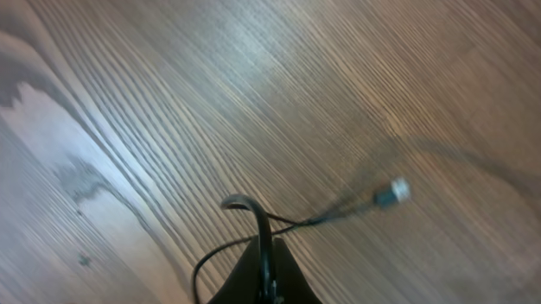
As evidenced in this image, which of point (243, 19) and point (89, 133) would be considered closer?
point (243, 19)

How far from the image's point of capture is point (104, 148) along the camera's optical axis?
271 mm

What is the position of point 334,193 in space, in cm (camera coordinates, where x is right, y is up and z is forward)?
(5.8, -3.8, 25.2)

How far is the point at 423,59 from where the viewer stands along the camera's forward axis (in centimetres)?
23.9

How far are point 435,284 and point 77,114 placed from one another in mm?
372

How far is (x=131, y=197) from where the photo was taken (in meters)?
0.271

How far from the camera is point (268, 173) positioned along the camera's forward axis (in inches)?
10.11

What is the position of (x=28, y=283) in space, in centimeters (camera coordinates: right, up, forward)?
(-25.1, -13.7, 28.9)

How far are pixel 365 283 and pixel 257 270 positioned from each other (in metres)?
0.224

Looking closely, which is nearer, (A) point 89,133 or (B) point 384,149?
(B) point 384,149

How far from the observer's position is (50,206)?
0.921ft

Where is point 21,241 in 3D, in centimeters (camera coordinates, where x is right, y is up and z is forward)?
(-25.7, -9.2, 28.7)

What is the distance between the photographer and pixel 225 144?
25.9cm

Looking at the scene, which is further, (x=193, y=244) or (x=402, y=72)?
(x=193, y=244)

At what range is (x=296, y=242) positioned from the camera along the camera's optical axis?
0.258m

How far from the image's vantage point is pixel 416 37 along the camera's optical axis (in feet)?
0.782

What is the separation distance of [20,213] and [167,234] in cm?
15.8

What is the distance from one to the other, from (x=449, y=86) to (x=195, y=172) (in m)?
0.238

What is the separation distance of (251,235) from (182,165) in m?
0.092

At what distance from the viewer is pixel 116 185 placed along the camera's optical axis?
27.2cm

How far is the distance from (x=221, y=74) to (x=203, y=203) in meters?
0.121
